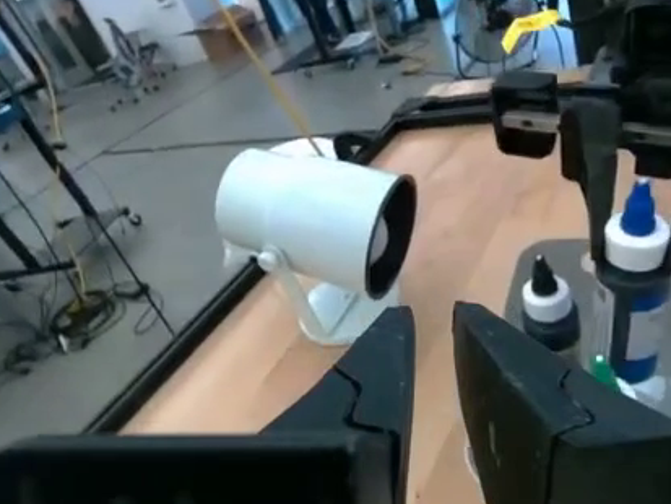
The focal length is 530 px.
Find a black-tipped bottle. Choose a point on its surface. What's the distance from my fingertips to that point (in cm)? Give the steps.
Where the fingertips would meet: at (428, 316), depth: about 11.0 cm
Black-tipped bottle: at (549, 309), depth: about 31.1 cm
Ahead = object depth - fingertip depth = 31.1 - 11.0 = 20.1 cm
Right of the fingertips: about 9.1 cm
Down from the fingertips: about 3.1 cm
Distance = sqrt(ahead^2 + right^2 + down^2) = sqrt(20.1^2 + 9.1^2 + 3.1^2) = 22.3 cm
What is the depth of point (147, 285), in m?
2.418
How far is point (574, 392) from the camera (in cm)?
6.7
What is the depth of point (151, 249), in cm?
272.8
